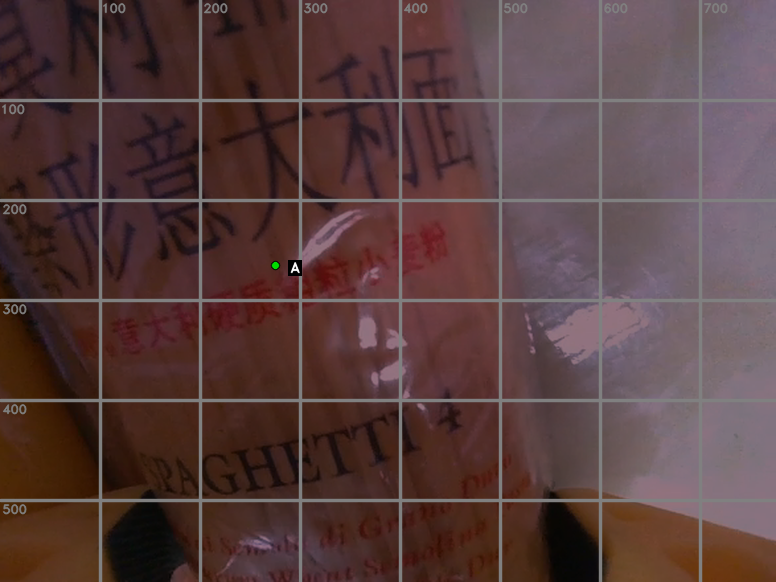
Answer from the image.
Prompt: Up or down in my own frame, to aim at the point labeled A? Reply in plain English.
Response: To face the point labeled A head-on, the arm should shift in its camera frame up.

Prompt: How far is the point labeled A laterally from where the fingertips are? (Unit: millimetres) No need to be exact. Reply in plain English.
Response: The side offset from the fingertips to the point labeled A works out to 9 millimeters left.

